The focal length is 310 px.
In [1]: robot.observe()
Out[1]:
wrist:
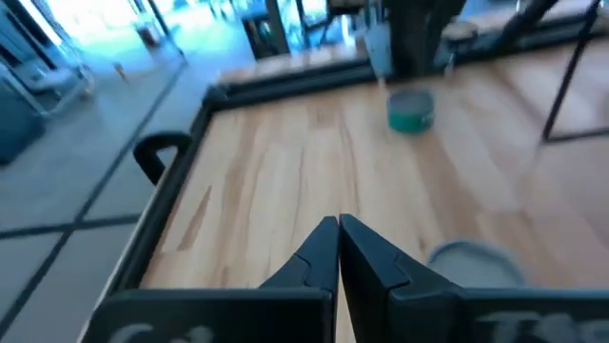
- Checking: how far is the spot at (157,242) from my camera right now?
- 0.374 m
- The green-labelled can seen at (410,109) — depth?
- 0.406 m
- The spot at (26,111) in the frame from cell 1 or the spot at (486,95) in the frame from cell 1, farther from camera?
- the spot at (26,111) in the frame from cell 1
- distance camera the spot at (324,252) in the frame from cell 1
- 0.075 m
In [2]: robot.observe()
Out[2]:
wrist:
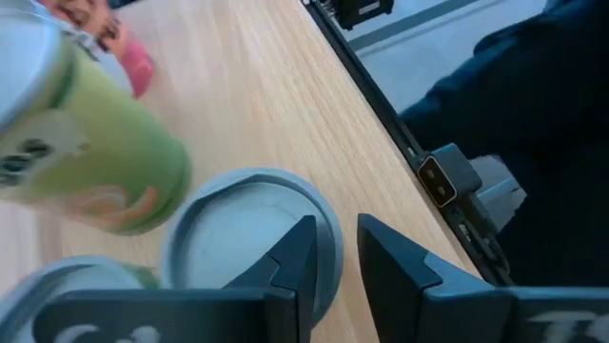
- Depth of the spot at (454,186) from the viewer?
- 0.262 m
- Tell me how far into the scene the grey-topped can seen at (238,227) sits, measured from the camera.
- 0.119 m
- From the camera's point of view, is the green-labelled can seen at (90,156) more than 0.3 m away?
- no
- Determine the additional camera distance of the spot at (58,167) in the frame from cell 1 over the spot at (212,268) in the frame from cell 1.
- 1.929 m
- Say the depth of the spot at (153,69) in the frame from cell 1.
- 3.286 m
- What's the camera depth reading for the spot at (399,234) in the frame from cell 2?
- 0.087 m
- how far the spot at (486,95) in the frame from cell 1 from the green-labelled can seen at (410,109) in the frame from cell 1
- 0.129 m
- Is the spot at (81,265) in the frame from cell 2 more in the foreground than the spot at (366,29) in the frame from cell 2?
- yes
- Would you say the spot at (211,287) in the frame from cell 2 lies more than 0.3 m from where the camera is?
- no
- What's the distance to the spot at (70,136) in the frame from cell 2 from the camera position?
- 0.106 m
